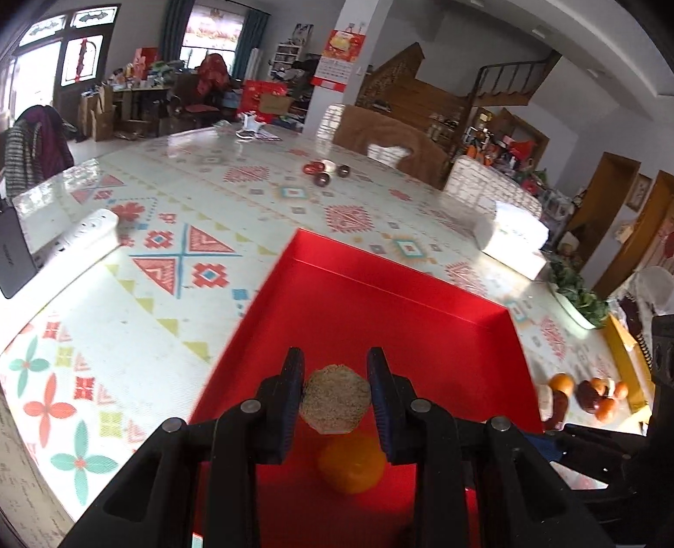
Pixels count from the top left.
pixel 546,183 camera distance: 343.8 centimeters
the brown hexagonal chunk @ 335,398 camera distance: 10.3 centimeters
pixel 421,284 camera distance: 24.8 centimeters
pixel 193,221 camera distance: 26.2 centimeters
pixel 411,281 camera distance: 24.8 centimeters
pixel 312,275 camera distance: 24.4 centimeters
